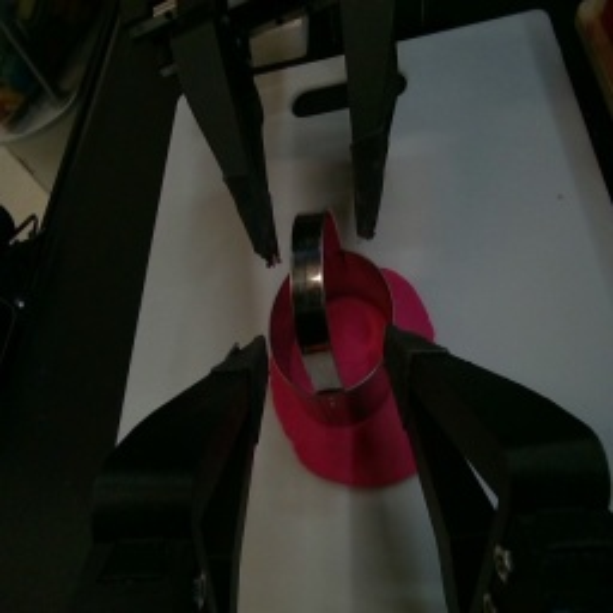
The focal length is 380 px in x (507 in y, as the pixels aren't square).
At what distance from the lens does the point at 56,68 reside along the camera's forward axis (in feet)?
2.405

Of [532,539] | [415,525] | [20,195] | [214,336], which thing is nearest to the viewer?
[532,539]

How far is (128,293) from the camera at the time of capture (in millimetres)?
257

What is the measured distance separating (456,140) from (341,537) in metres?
0.189

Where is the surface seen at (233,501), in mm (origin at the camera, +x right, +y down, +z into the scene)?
(-21, 42, 108)

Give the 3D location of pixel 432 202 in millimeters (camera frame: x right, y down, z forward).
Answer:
(76, -47, 225)

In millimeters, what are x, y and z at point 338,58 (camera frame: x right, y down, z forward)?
(25, -142, 286)

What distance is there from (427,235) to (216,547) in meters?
0.170

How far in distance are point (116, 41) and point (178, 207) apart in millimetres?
203

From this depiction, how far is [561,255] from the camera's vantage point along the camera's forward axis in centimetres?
19.6

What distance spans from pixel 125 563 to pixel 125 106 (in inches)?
13.44

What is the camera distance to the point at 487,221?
212mm

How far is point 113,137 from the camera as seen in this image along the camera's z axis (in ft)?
1.058

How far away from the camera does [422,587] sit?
0.524 ft

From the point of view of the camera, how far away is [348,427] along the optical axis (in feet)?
0.603

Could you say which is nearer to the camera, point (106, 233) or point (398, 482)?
point (398, 482)

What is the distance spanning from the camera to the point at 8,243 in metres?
0.268

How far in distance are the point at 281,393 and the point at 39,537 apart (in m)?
0.152

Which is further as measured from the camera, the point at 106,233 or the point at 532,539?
the point at 106,233

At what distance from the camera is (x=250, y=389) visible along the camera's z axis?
117 mm

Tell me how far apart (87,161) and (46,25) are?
58.7cm

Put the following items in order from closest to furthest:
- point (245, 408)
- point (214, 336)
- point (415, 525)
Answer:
point (245, 408) → point (415, 525) → point (214, 336)

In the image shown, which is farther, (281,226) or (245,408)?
(281,226)
